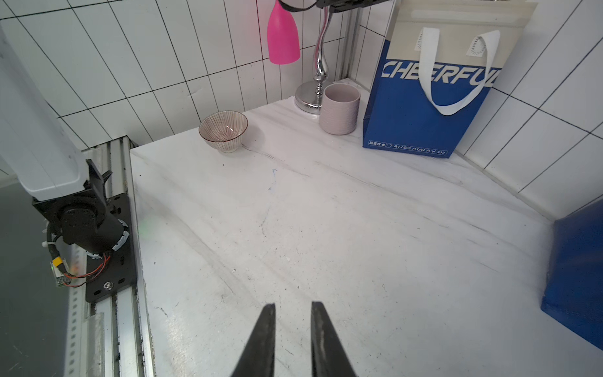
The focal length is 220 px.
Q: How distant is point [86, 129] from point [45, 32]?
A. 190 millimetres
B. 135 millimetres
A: A.
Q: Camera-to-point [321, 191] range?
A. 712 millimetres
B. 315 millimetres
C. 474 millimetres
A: C.
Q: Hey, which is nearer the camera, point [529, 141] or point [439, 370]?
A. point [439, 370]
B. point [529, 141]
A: A.
